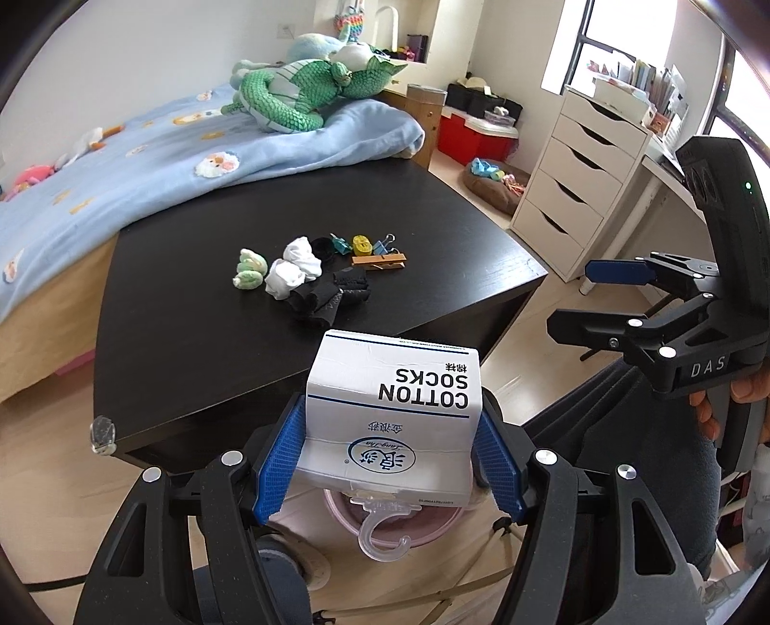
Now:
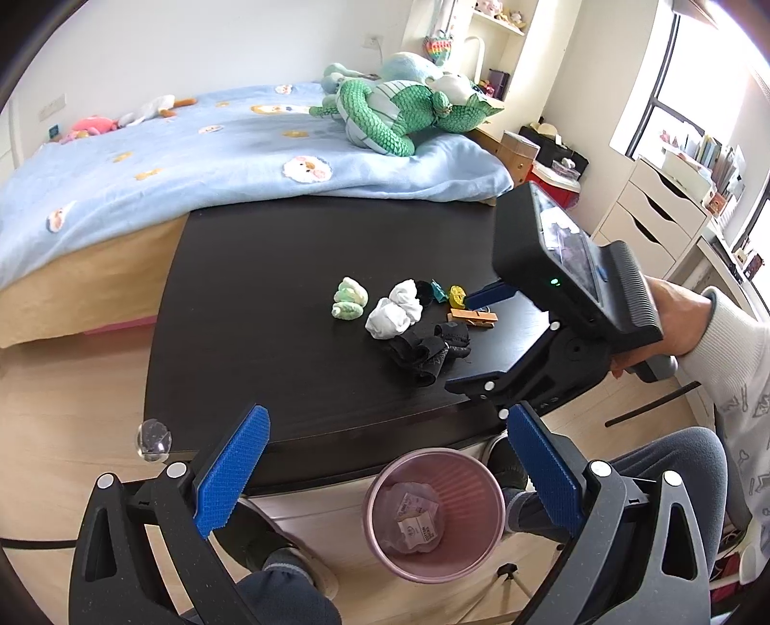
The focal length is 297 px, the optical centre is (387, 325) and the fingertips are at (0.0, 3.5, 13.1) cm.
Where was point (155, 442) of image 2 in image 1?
[103, 435]
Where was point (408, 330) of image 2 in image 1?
[306, 284]
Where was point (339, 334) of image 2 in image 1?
[247, 304]
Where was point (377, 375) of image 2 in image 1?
[287, 334]
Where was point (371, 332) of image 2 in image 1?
[272, 294]
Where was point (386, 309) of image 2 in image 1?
[278, 268]
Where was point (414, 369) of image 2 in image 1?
[309, 318]
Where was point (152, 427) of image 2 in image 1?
[99, 422]
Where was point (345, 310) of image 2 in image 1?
[248, 280]
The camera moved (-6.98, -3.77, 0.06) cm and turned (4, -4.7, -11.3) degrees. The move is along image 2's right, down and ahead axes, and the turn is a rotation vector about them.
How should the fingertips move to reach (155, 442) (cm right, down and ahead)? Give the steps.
In image 1: (103, 435)
Lens distortion: too large to triangulate
Estimated depth ≈ 18.3 cm
Right of the camera ≈ -20.1 cm
Down from the camera ≈ 10.1 cm
Offset = (right, down, depth) - fingertips = (-20.1, 10.1, 18.3) - (0.0, 3.5, 13.1) = (-20.1, 6.6, 5.2) cm
Would the fingertips close on that exact spot? no
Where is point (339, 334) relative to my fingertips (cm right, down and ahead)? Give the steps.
In image 1: (247, 304)
Lens distortion: too large to triangulate
Estimated depth ≈ 29.4 cm
Right of the camera = (x - centre x) · depth / focal length = (339 - 387) · 29.4 / 297 = -4.8 cm
Down from the camera = (y - centre y) · depth / focal length = (334 - 325) · 29.4 / 297 = 0.9 cm
Offset = (right, down, depth) - fingertips = (-4.8, 0.9, 29.4) - (0.0, 3.5, 13.1) = (-4.8, -2.6, 16.3) cm
Would the fingertips close on that exact spot? no
